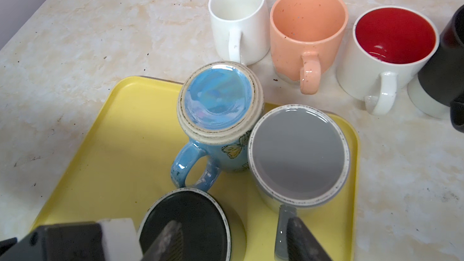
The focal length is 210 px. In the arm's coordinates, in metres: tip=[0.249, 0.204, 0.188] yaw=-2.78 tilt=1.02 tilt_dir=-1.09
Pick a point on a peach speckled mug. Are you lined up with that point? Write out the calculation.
Peach speckled mug: at (306, 25)
Spot straight below the gripper: (261, 239)
Gap right in the image ≈ 0.090 m
Gap up in the image ≈ 0.252 m
Image right, in the arm's axes = (cos(yaw), sin(yaw)) = (cos(-2.78), sin(-2.78)) = (-0.935, -0.354)
Image up, in the arm's axes = (-sin(yaw), cos(yaw)) = (0.354, -0.935)
Move = gap right × image right + gap up × image up = 0.090 × (-0.935, -0.354) + 0.252 × (0.354, -0.935) = (0.005, -0.267) m
Target = tip + move = (0.249, 0.204) + (0.005, -0.267) = (0.254, -0.063) m
Distance to move = √(0.005² + (-0.267)²) = 0.267 m
Lined up (within 0.02 m)? 0.267 ≥ 0.02, so no
